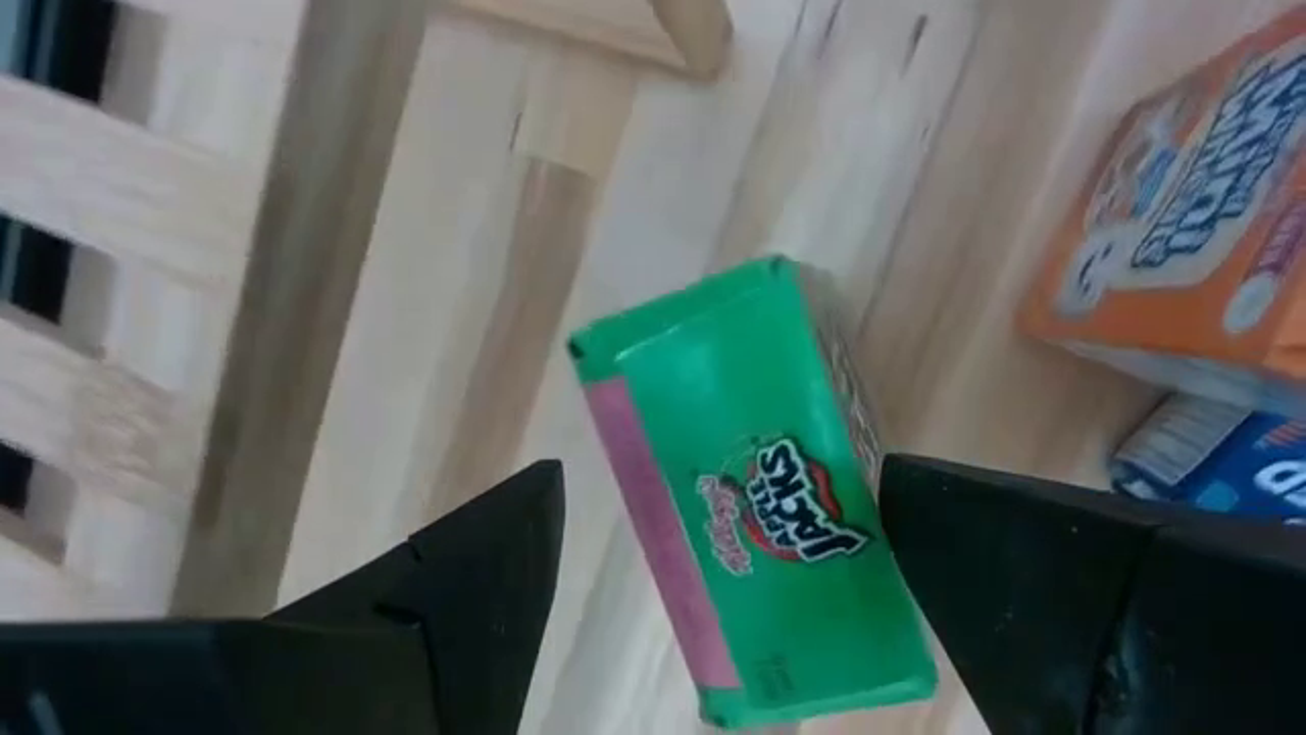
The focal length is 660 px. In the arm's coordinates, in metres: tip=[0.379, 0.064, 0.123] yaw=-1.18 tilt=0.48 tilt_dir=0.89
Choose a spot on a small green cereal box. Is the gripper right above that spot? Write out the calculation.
Small green cereal box: pixel (745, 488)
Spot straight below the gripper: (720, 488)
Offset right in the image ≈ 0.005 m
Offset up in the image ≈ 0.001 m
Image right, in the arm's axes = (cos(yaw), sin(yaw)) = (cos(-1.18), sin(-1.18)) = (0.381, -0.925)
Image up, in the arm's axes = (-sin(yaw), cos(yaw)) = (0.925, 0.381)
Move = offset right × image right + offset up × image up = 0.005 × (0.381, -0.925) + 0.001 × (0.925, 0.381) = (0.003, -0.004) m
Goal = tip + move = (0.379, 0.064) + (0.003, -0.004) = (0.382, 0.060) m
Length of the move = √(0.003² + (-0.004)²) = 0.005 m
Lined up (within 0.02 m)? 0.005 < 0.02, so yes
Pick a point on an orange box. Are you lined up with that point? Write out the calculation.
Orange box: pixel (1184, 205)
Spot straight below the gripper: (720, 488)
Offset right in the image ≈ 0.087 m
Offset up in the image ≈ 0.054 m
Image right, in the arm's axes = (cos(yaw), sin(yaw)) = (cos(-1.18), sin(-1.18)) = (0.381, -0.925)
Image up, in the arm's axes = (-sin(yaw), cos(yaw)) = (0.925, 0.381)
Move = offset right × image right + offset up × image up = 0.087 × (0.381, -0.925) + 0.054 × (0.925, 0.381) = (0.083, -0.060) m
Goal = tip + move = (0.379, 0.064) + (0.083, -0.060) = (0.462, 0.004) m
Length of the move = √(0.083² + (-0.060)²) = 0.102 m
Lined up (within 0.02 m)? 0.102 ≥ 0.02, so no
